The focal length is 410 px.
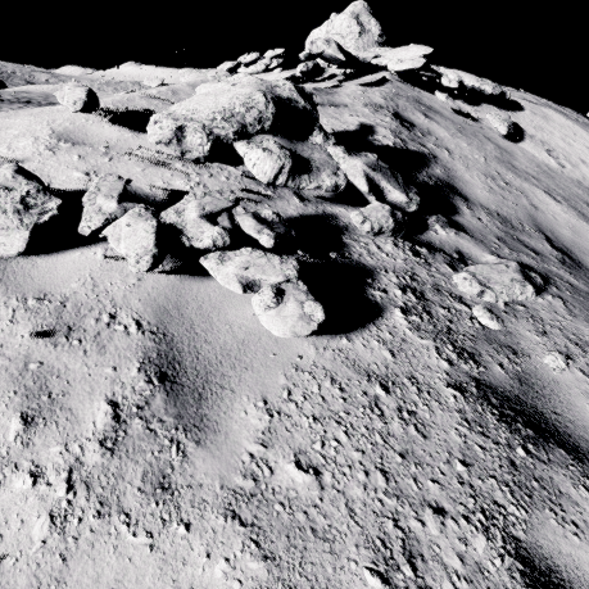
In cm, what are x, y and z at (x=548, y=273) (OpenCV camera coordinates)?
(311, -26, 499)

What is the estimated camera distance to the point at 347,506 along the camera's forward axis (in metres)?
2.18

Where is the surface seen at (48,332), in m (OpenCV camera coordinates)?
(-1.58, 0.24, 2.66)

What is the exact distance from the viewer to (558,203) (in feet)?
23.9

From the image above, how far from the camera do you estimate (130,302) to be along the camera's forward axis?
295 cm

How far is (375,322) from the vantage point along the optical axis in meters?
3.36

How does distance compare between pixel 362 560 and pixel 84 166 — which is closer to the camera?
pixel 362 560

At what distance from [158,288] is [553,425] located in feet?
9.99

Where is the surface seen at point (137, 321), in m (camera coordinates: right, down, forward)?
(-1.07, 0.18, 2.83)

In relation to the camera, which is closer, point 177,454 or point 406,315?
point 177,454

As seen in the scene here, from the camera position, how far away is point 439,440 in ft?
8.60

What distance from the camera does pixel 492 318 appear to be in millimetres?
3707

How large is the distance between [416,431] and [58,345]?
91.5 inches

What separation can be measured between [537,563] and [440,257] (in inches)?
115

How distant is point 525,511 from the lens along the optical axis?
238cm

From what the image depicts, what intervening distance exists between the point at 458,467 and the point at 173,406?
1742 mm

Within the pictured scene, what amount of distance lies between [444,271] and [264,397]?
256cm

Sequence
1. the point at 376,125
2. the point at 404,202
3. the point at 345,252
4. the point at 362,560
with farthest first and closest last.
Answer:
the point at 376,125 → the point at 404,202 → the point at 345,252 → the point at 362,560

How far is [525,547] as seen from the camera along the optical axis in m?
2.22

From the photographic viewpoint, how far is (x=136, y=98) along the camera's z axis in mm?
6282

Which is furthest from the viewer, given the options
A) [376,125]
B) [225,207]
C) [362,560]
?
[376,125]

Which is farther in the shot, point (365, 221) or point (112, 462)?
point (365, 221)

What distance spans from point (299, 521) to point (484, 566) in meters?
0.97
